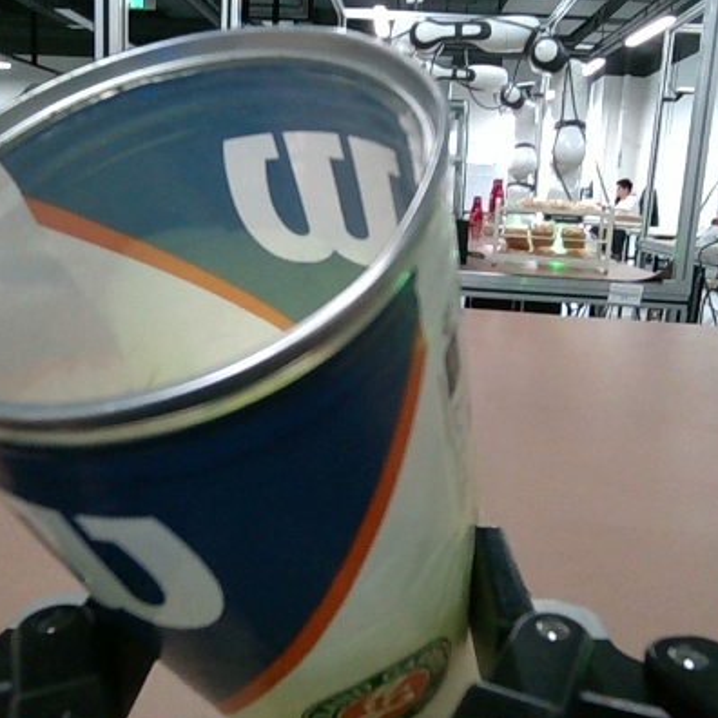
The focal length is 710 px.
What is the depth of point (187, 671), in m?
0.103
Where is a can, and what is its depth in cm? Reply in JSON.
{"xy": [234, 363], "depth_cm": 6.8}
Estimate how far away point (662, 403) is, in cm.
66.2
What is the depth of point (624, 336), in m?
0.987
